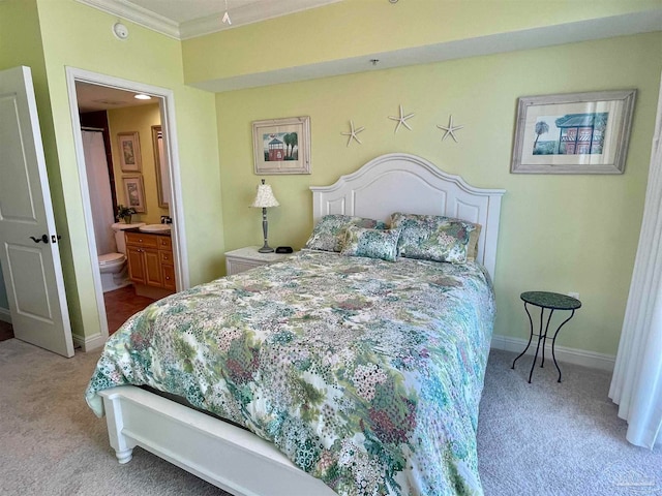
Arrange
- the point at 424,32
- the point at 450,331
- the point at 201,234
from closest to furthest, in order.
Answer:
the point at 450,331 → the point at 424,32 → the point at 201,234

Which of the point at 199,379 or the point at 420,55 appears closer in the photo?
the point at 199,379

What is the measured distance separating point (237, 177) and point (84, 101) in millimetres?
2100

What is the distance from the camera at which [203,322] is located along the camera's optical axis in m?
1.65

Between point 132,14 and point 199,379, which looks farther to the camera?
point 132,14

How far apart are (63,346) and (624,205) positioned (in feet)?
13.6

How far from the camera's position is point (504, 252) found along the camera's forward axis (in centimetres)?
288

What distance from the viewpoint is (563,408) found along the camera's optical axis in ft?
7.32

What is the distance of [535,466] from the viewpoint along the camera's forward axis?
5.91ft

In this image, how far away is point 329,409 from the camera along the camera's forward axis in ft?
4.32

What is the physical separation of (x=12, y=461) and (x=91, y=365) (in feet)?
3.08

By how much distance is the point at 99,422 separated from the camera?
2.17 metres

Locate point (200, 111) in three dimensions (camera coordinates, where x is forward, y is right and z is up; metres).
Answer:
(3.81, -1.33, 1.40)

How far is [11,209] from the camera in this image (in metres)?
2.88

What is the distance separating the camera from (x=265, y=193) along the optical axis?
11.6 ft

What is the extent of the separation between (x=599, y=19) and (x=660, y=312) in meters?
1.63

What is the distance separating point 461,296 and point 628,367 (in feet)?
3.52

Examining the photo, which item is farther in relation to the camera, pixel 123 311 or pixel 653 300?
pixel 123 311

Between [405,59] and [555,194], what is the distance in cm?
148

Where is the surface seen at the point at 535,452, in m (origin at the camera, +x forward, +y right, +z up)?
(1.89, 1.04, -1.04)

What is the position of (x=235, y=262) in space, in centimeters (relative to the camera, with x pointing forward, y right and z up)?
(358, -92, -14)

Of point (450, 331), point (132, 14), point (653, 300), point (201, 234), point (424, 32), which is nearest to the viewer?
point (450, 331)

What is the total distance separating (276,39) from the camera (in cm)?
303
